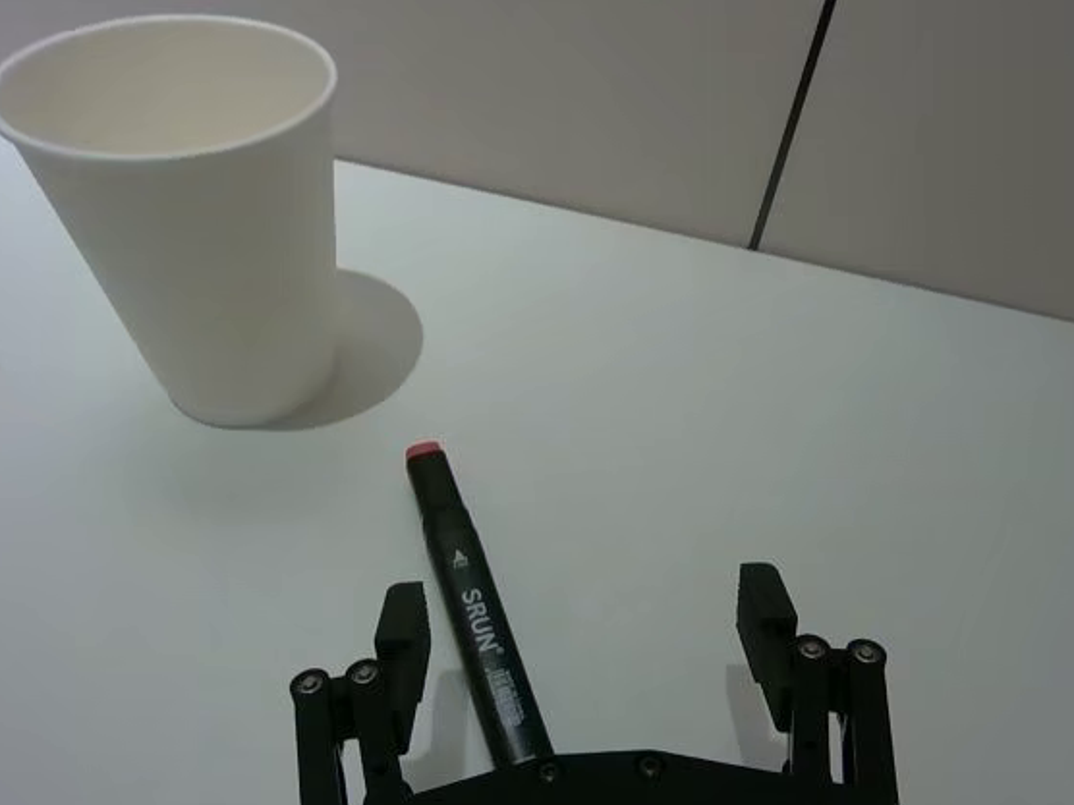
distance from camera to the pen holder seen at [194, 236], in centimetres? 21.6 centimetres
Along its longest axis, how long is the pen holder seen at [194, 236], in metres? 0.148 metres
